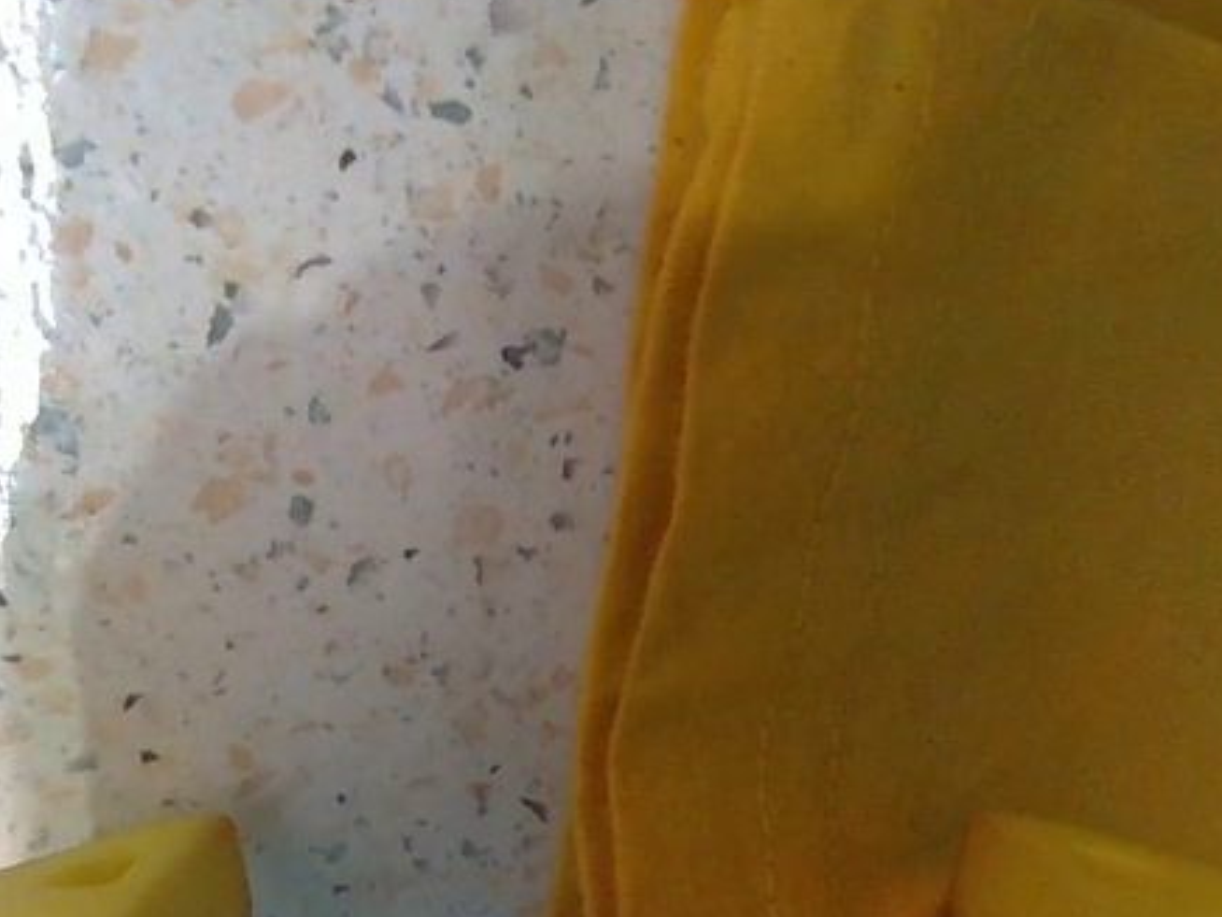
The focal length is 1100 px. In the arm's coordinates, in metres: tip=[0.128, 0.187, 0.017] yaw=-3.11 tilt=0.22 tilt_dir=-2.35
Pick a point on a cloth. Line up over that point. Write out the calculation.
Cloth: at (1046, 466)
Spot straight below the gripper: (595, 862)
Offset right in the picture ≈ 0.039 m
Offset up in the picture ≈ 0.033 m
Picture right, in the arm's axes = (cos(yaw), sin(yaw)) = (cos(-3.11), sin(-3.11)) = (-1.000, -0.032)
Picture up, in the arm's axes = (-sin(yaw), cos(yaw)) = (0.032, -1.000)
Move = offset right * picture right + offset up * picture up = 0.039 * (-1.000, -0.032) + 0.033 * (0.032, -1.000) = (-0.038, -0.034) m
New position = tip + move = (0.128, 0.187) + (-0.038, -0.034) = (0.090, 0.153) m
Distance to move = sqrt((-0.038)^2 + (-0.034)^2) = 0.051 m
Lined up before the move (within 0.02 m)? 0.051 >= 0.02, so no
